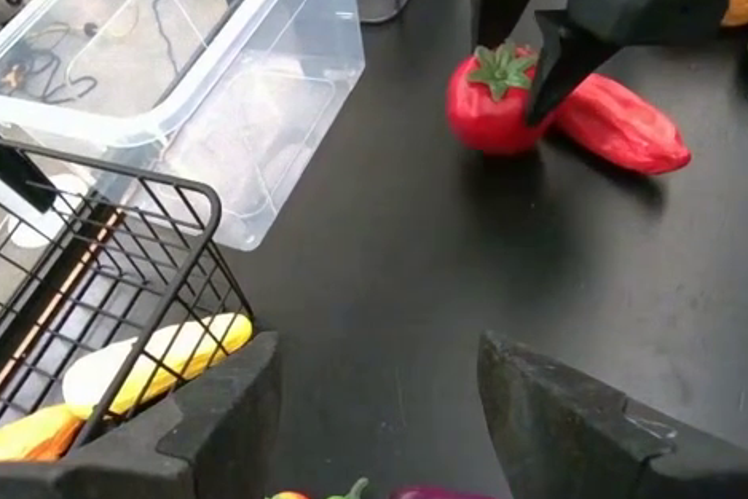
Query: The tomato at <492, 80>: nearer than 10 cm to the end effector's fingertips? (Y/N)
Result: N
